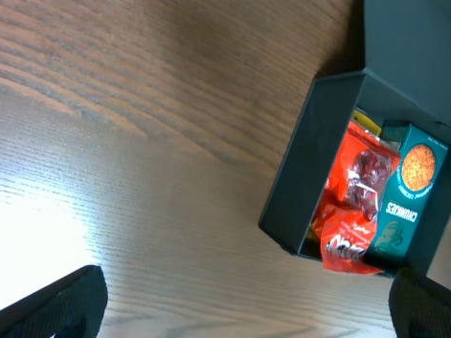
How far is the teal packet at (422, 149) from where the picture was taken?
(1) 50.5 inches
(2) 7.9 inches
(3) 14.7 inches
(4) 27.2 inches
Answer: 3
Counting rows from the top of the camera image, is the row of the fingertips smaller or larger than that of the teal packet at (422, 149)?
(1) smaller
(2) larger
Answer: 2
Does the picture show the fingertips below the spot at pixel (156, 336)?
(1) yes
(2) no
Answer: 2
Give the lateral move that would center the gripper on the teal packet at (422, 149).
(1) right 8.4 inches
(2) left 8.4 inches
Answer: 1
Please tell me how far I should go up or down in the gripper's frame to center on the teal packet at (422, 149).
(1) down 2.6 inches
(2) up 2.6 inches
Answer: 1
